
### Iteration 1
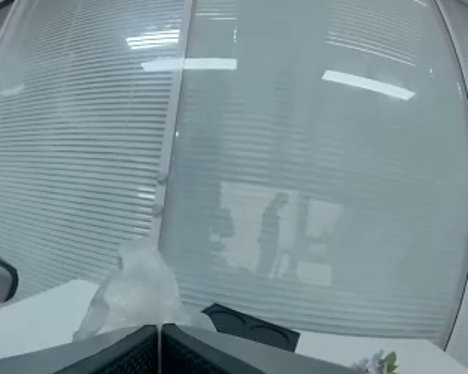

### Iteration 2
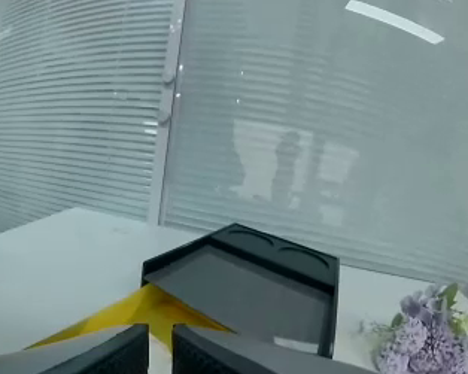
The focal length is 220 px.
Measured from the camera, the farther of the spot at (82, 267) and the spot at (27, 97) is the spot at (27, 97).
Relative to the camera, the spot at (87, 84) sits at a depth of 51.3 cm.
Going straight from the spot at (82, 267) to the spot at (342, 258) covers 58.6 cm.
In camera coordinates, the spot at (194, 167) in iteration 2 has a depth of 54.2 cm.
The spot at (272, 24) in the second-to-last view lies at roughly 69.1 cm from the camera.
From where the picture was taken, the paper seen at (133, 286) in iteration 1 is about 10.6 cm away.
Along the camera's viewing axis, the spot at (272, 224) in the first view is 61.5 cm out.
